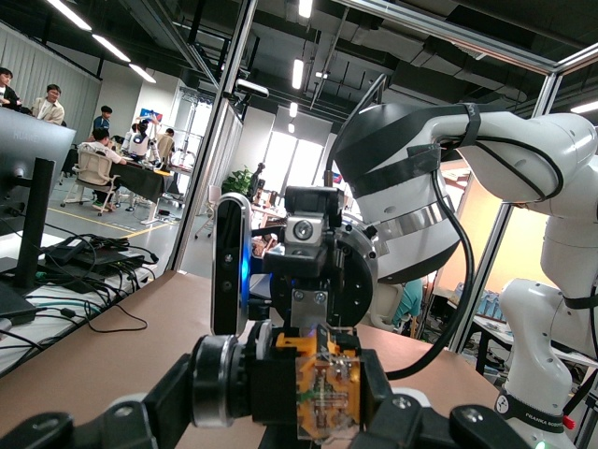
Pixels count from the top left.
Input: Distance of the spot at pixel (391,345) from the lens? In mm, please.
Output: 1381 mm.
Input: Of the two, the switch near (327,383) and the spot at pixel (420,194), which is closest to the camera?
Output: The switch near (327,383).
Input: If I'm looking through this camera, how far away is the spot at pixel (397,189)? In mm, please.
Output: 359 mm.
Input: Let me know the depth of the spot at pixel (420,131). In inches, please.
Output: 14.2 in.
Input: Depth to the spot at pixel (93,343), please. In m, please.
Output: 0.777 m.
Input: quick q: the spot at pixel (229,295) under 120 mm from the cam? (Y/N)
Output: N.
